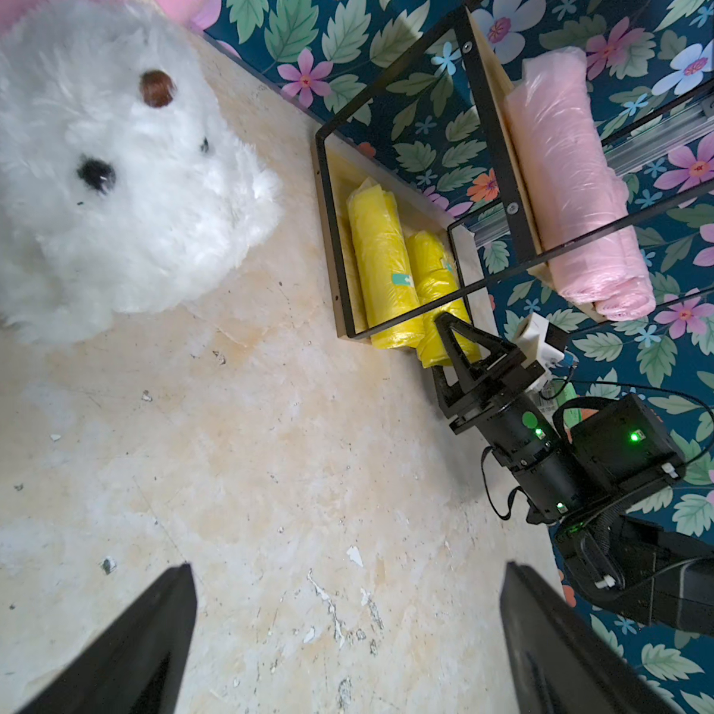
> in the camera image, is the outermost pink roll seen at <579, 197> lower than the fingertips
no
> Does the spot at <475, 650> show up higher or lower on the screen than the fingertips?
lower
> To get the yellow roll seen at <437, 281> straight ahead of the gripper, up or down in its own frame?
down
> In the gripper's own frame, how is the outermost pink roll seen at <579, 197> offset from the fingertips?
148 mm right / 59 mm up / 219 mm forward
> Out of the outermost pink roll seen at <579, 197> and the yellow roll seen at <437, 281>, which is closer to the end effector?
outermost pink roll
